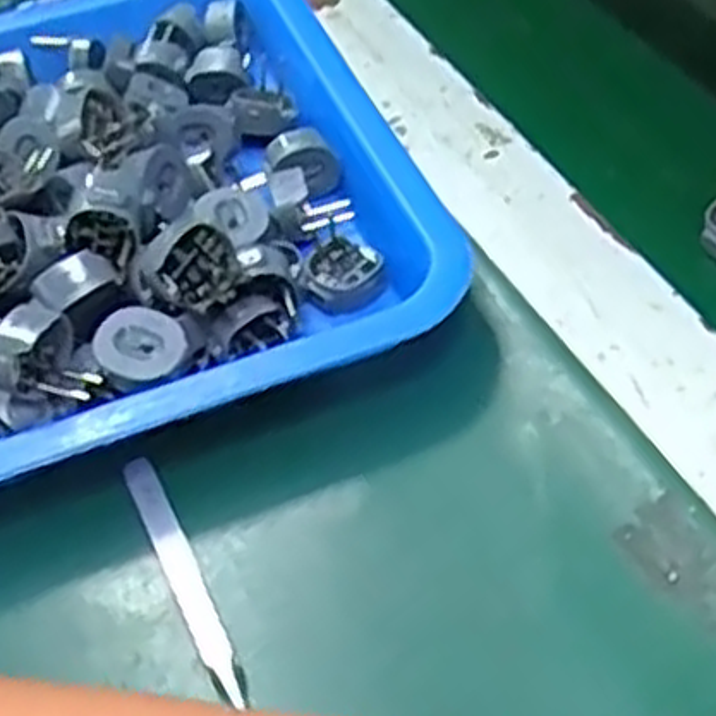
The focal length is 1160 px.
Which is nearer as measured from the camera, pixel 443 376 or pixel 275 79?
pixel 443 376

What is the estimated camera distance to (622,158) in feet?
1.593

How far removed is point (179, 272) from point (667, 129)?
220 millimetres

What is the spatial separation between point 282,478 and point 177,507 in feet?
0.112

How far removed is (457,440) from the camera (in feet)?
1.229

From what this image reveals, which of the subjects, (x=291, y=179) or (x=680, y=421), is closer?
(x=680, y=421)

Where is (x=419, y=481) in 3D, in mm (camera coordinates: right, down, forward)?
(20, 39, 367)

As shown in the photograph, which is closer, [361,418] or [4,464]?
[4,464]

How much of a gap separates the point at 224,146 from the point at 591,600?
23.6 centimetres

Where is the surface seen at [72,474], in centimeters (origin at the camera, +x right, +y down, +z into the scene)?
(-9.2, 3.8, 38.2)

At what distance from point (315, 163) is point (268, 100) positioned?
5.9cm

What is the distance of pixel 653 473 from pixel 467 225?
0.415ft

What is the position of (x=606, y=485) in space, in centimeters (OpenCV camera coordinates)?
(7.4, 3.8, 34.4)

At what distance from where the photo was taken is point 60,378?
374 mm

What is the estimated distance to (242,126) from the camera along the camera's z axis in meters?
0.470

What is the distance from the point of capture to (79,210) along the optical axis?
38.0cm

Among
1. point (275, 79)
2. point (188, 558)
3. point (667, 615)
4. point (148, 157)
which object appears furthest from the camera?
point (275, 79)

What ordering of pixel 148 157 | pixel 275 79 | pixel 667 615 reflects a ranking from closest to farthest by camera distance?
pixel 667 615 → pixel 148 157 → pixel 275 79

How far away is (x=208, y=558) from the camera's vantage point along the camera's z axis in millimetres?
357

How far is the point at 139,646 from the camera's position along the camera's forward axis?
337mm

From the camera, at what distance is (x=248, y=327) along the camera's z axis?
0.381 m

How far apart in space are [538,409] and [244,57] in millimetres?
228

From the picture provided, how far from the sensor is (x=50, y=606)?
0.357 m
